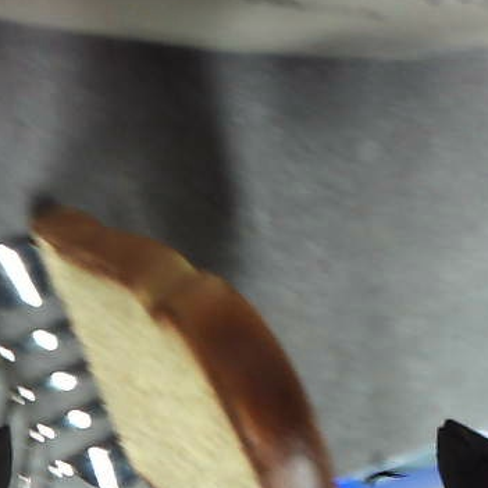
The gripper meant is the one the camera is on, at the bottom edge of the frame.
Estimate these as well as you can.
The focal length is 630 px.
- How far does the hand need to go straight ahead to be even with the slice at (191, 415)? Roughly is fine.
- 3 cm
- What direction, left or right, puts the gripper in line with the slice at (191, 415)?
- Left
